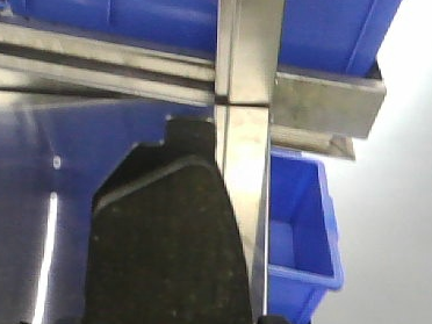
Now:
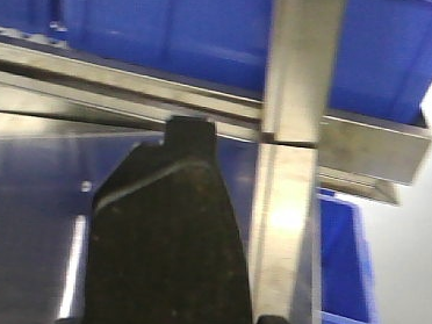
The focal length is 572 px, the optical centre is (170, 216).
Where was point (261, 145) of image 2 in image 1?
[216, 108]
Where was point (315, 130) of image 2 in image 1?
[268, 89]
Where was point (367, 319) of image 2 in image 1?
[332, 274]
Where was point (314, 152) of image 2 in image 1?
[268, 112]
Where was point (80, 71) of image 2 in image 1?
[27, 40]
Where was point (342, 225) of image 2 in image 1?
[307, 183]
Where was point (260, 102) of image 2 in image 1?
[213, 63]
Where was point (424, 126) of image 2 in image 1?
[379, 78]
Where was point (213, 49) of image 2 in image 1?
[162, 11]
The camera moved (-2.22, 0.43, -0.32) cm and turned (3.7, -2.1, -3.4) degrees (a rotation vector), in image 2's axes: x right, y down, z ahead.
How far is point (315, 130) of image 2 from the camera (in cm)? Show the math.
Same point in image 1: (268, 89)
Lens distortion: small
Corrected for the turn = (268, 89) rotated by (-3.7, 2.1, 3.4) degrees = (295, 133)
Shift in x = 295 - 315 = -20 px
Pixels from centre = 295 - 170 = 125 px
Depth = (focal length * move right - pixels from centre * move ahead) / shift = (572 * (-2.22) - 125 * (-0.32)) / (-20) = (-1269.84 - (-40)) / (-20) = -1229.84 / (-20) = 61.5 cm
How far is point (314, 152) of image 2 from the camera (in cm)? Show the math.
Same point in image 1: (268, 112)
Lens distortion: small
Corrected for the turn = (268, 112) rotated by (-3.7, 2.1, 3.4) degrees = (294, 156)
Shift in x = 294 - 314 = -20 px
Pixels from centre = 294 - 170 = 124 px
Depth = (focal length * move right - pixels from centre * move ahead) / shift = (572 * (-2.22) - 124 * (-0.32)) / (-20) = (-1269.84 - (-39.68)) / (-20) = -1230.16 / (-20) = 61.5 cm
